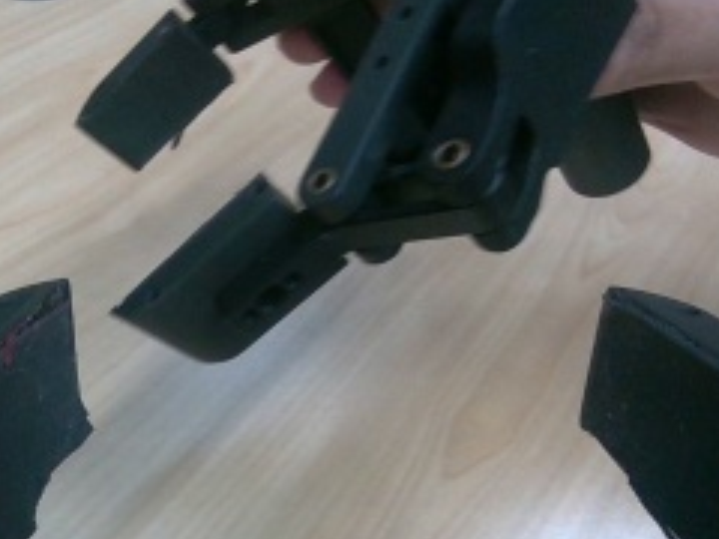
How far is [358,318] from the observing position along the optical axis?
0.284 meters

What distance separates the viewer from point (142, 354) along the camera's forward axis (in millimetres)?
255

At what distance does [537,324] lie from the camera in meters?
0.298

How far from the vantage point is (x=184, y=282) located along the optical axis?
11.5 cm

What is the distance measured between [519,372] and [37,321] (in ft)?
0.752

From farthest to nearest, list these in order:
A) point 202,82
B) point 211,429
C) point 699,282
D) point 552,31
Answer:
point 699,282 → point 211,429 → point 202,82 → point 552,31

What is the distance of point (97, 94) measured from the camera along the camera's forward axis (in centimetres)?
17.4

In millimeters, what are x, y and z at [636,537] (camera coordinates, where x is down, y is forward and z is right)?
(97, 243, 98)

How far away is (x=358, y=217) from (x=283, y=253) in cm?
1.5

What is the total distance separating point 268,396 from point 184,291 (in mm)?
144

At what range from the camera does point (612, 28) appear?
0.408ft

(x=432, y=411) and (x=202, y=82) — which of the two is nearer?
(x=202, y=82)

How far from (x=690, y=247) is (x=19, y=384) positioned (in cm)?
33.9

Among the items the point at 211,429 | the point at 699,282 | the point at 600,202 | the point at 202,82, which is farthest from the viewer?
the point at 600,202

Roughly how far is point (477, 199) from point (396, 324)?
18.0cm

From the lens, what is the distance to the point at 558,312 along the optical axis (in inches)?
11.98

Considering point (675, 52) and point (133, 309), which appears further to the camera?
point (675, 52)

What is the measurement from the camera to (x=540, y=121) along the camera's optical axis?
11.9 cm

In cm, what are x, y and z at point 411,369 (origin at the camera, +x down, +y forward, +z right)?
(4.2, 27.2, 2.1)

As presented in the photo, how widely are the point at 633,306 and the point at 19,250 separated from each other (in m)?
0.266

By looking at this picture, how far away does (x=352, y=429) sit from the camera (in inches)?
9.85

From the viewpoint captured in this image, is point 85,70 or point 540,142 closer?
point 540,142

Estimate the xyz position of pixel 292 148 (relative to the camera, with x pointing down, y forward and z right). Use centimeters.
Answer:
(-6.4, 34.8, -3.7)
